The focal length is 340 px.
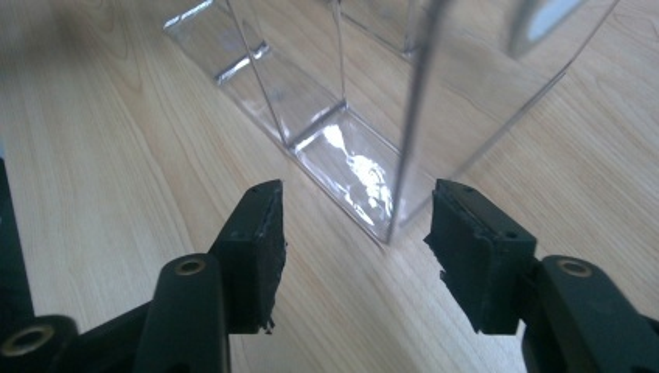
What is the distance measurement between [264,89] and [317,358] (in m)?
0.16

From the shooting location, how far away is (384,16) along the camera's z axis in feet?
0.79

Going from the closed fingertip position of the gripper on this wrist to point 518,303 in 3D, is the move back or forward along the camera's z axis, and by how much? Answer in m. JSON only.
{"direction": "back", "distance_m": 0.042}

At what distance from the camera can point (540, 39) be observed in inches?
8.43

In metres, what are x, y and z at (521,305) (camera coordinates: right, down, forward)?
(0.040, 0.025, 0.070)

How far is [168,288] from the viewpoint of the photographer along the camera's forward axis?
0.200 feet

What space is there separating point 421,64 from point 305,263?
0.476ft

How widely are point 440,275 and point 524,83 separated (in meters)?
0.13

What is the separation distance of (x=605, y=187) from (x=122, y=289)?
254mm

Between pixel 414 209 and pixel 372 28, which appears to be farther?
pixel 372 28

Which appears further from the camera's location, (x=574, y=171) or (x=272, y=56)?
(x=272, y=56)

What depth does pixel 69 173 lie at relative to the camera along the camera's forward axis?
0.21m

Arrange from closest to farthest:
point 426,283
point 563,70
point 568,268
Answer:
point 568,268 < point 426,283 < point 563,70

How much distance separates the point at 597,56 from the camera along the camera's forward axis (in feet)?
0.67

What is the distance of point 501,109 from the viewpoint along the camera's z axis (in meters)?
0.20

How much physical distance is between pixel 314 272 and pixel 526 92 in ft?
0.53

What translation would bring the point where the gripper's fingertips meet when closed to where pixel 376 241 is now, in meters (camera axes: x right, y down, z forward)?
(0.015, 0.022, 0.059)

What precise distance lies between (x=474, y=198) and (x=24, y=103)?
31.2 centimetres

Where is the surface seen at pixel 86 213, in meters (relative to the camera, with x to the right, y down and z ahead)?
(-0.144, 0.016, 0.199)

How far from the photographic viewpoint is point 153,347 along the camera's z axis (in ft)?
0.16

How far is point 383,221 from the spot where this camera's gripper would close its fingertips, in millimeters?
67

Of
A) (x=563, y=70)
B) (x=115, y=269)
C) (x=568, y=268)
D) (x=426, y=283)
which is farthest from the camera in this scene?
(x=563, y=70)

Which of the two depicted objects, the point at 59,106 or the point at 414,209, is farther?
the point at 59,106

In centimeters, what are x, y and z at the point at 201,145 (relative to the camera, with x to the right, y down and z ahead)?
(-7.9, -2.5, 21.0)

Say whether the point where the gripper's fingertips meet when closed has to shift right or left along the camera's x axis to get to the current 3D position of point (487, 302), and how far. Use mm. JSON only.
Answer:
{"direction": "right", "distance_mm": 25}

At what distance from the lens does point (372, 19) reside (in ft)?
0.79

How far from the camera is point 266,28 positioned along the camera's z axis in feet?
0.81
